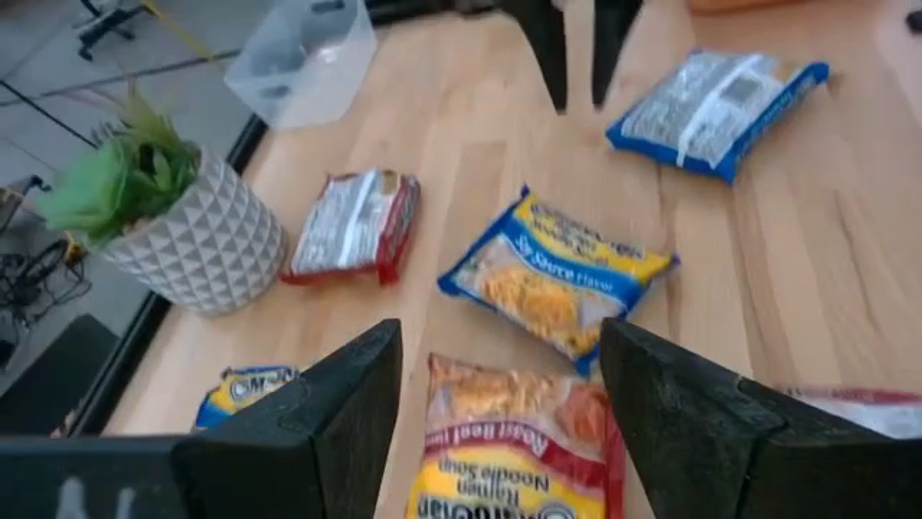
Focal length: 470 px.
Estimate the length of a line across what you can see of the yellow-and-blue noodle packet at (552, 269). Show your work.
True span ≈ 12.6 cm
Opposite edges: (487, 231), (627, 314)
Span in the image = sqrt((627 - 487)^2 + (314 - 231)^2) = 163 px
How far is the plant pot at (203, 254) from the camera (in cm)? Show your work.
True span ≈ 12.2 cm
Opposite edges: (160, 294), (256, 196)
Span in the image = sqrt((256 - 160)^2 + (294 - 196)^2) = 137 px
Distance = focal length * true span / span in the image = 470 * 12.2 / 137 = 41.9 cm
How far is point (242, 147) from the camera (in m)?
0.602
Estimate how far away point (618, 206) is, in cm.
39.4
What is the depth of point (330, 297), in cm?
43.5
